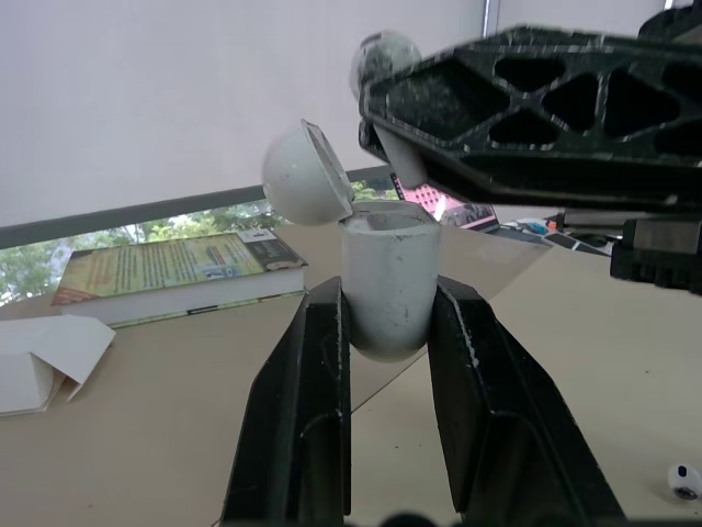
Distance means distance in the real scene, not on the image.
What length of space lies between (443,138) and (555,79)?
0.019 metres

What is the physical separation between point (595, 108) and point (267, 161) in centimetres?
5.5

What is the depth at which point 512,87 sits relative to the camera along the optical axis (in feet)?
0.217

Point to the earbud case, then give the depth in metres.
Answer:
[389, 296], 0.079 metres

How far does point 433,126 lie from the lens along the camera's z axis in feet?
0.232

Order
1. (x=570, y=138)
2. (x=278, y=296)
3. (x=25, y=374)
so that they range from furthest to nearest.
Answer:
(x=278, y=296), (x=25, y=374), (x=570, y=138)

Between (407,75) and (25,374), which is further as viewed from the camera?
(25,374)

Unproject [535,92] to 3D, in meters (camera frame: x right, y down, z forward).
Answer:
(0.028, -0.027, 0.066)

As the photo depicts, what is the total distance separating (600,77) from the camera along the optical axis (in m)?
0.064

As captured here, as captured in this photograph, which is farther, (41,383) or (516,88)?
(41,383)

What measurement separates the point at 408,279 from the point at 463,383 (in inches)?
0.83

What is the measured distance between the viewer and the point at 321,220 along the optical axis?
0.269 ft

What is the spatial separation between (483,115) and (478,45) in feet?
0.035

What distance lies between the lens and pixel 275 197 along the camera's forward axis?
0.255 feet

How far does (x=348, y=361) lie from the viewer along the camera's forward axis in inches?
2.71

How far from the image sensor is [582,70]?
0.064m

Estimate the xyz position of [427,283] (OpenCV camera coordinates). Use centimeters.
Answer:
(1.3, 0.3, 8.1)

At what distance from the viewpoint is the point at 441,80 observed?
0.226 feet
